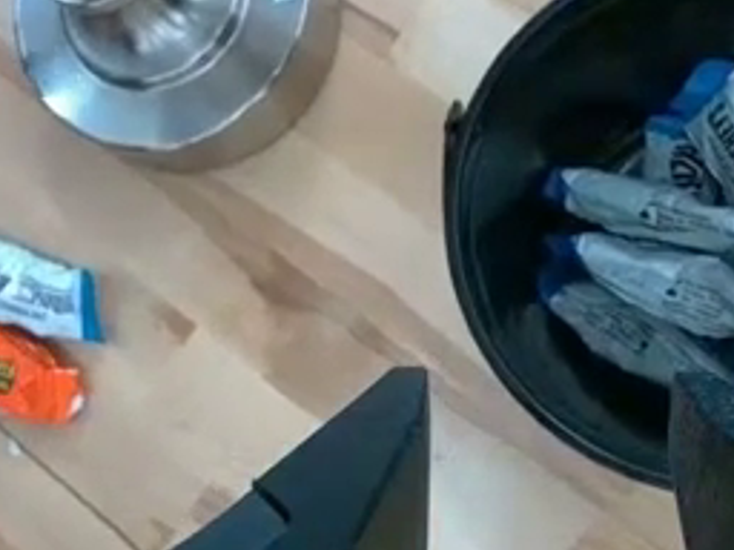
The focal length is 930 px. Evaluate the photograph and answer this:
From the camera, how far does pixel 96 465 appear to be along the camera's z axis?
15.71 inches

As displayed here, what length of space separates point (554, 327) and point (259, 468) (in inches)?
5.26

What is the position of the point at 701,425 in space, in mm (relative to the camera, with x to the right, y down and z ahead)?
(33, 15, 90)

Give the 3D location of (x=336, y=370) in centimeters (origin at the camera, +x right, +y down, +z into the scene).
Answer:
(-1.1, 3.8, 37.3)

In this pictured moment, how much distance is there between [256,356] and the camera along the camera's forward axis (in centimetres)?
38.4

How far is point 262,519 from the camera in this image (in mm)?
72

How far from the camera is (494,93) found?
24.8 centimetres

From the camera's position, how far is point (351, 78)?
1.259ft

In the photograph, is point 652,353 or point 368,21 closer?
point 652,353

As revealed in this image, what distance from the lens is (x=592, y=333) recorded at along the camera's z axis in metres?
0.322

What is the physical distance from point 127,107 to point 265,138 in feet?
0.173

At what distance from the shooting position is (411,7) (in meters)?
0.379

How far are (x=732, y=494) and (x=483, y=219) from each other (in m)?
0.192

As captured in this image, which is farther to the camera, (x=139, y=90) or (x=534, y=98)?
(x=139, y=90)

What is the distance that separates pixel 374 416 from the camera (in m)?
0.092

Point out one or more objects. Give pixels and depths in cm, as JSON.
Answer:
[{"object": "blue-and-white bar", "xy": [12, 285], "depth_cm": 39.9}]

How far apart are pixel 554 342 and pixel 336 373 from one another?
3.72 inches

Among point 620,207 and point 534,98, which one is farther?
point 620,207
